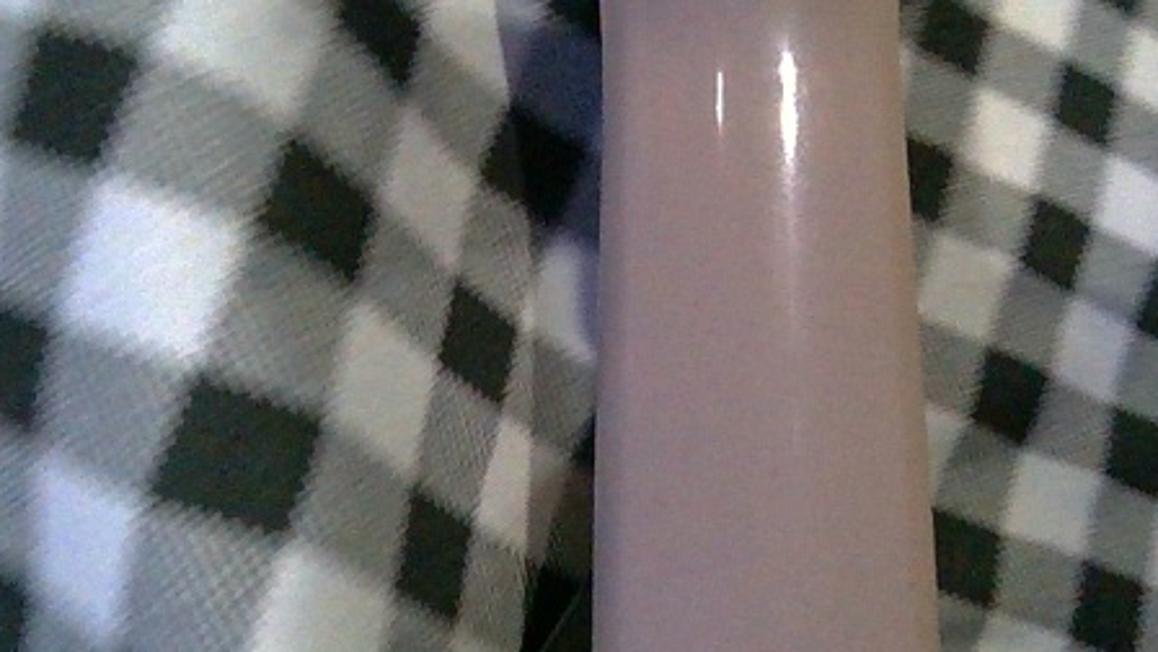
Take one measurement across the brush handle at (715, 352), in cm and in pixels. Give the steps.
Physical span ~ 2.3 cm
Edge pixels: (599, 354), (915, 349)
Span in the image = sqrt((915 - 599)**2 + (354 - 349)**2) = 316 px
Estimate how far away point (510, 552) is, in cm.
10.1
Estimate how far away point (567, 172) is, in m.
0.113
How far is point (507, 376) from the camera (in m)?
0.106
